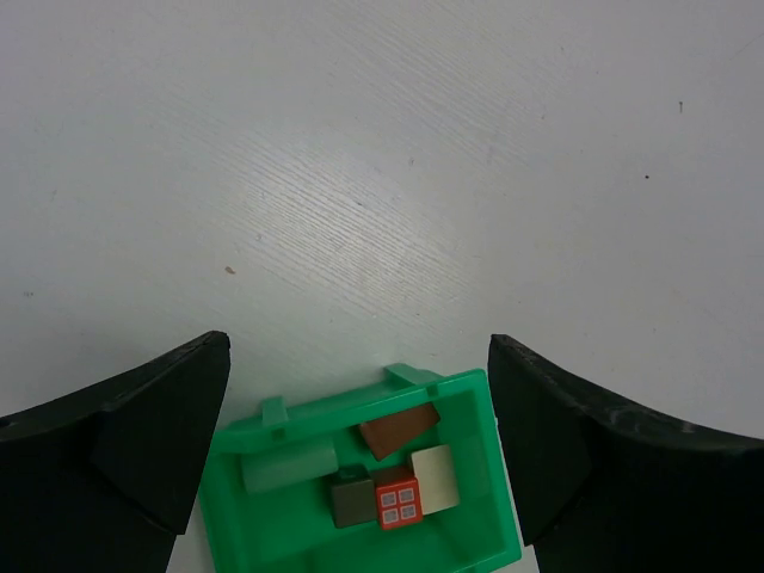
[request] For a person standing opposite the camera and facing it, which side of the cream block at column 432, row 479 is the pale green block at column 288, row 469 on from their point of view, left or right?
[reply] right
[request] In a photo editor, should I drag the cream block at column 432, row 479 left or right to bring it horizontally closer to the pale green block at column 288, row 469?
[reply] left
